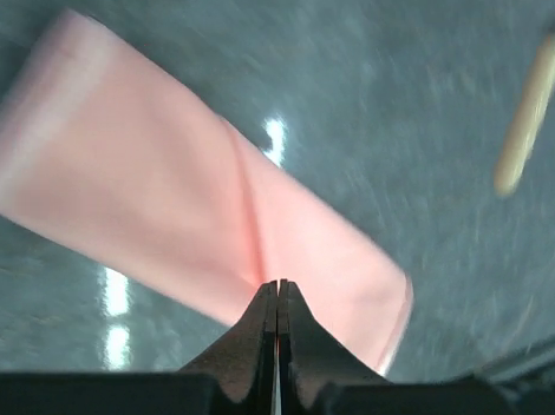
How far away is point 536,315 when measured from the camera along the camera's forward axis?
48.8 cm

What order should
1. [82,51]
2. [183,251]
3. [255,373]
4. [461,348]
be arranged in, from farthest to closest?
1. [461,348]
2. [183,251]
3. [82,51]
4. [255,373]

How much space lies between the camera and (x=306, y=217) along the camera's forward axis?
25.5cm

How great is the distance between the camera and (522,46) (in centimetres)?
36.8

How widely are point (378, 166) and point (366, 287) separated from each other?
7.8cm

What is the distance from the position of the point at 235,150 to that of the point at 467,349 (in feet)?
1.04

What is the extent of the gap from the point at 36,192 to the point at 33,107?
3.0 centimetres

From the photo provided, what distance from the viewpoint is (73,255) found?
199mm

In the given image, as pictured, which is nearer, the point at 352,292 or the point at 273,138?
the point at 273,138

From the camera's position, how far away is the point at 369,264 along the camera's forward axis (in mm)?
293

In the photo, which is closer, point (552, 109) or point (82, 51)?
point (82, 51)

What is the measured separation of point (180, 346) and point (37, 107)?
0.13m

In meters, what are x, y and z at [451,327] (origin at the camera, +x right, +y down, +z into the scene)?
(0.150, 0.103, 0.389)

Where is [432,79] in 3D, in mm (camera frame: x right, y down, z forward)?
(104, -85, 313)

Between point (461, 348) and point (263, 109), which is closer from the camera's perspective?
point (263, 109)

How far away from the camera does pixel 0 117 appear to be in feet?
0.57

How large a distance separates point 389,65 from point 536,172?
0.736 feet

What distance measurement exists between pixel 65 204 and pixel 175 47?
0.09 metres

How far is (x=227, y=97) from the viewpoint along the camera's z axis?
0.747 feet

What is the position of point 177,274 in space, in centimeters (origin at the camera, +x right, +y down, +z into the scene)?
(-4.4, 3.0, 20.5)

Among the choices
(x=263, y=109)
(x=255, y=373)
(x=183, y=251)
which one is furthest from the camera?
(x=263, y=109)

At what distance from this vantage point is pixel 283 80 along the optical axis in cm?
24.5

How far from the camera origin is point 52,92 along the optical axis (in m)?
0.17
